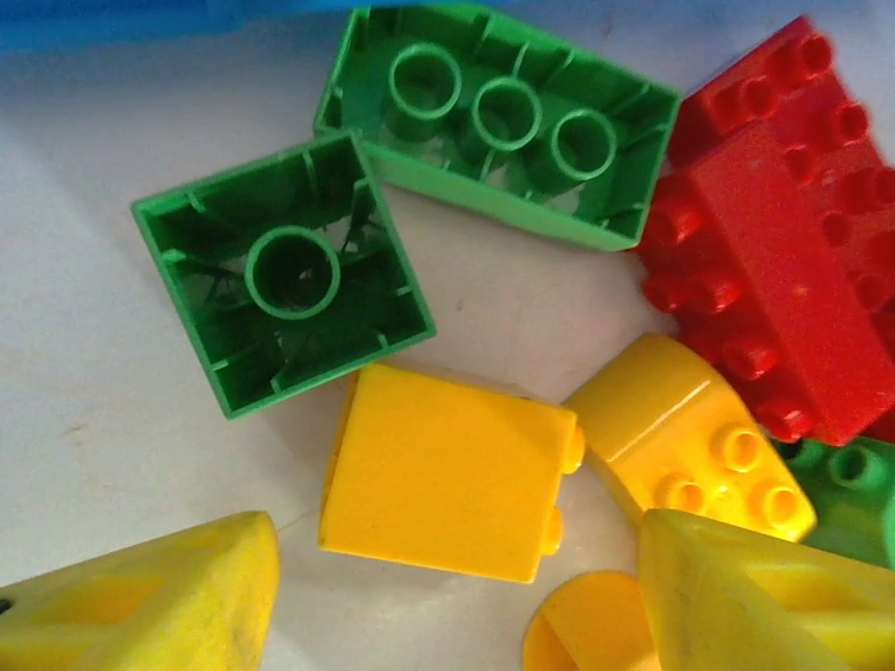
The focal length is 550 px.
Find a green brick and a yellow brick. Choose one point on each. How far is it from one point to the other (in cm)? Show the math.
Green brick: pixel (277, 252), depth ≈ 8.8 cm
Yellow brick: pixel (445, 469), depth ≈ 9.2 cm
Difference across the image ≈ 4.5 cm
Depth difference = 9.2 − 8.8 = 0.4 cm
Straight-line distance = √(difference across the image² + depth difference²) = √(4.5² + 0.4²) = 4.5 cm
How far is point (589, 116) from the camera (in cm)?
10.3
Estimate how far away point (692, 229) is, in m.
0.103
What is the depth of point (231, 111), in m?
0.112
